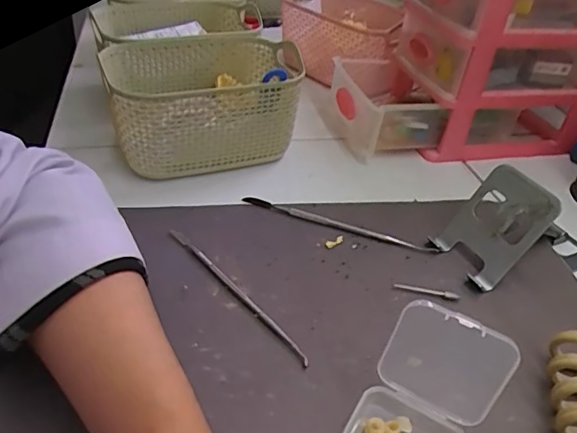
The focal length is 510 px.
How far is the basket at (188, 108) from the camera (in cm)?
47.5
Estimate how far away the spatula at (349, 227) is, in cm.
40.3
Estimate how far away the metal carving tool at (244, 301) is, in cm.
33.4
